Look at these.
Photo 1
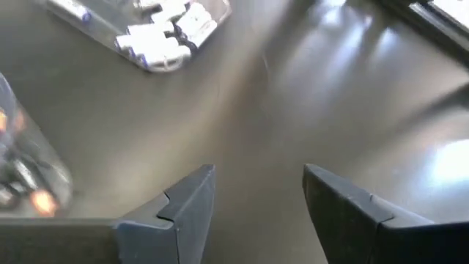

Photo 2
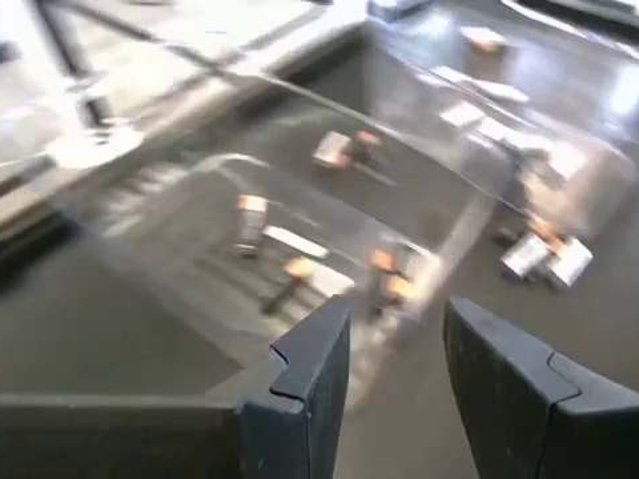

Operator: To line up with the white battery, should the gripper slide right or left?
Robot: right
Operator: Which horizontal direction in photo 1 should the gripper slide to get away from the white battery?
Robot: right
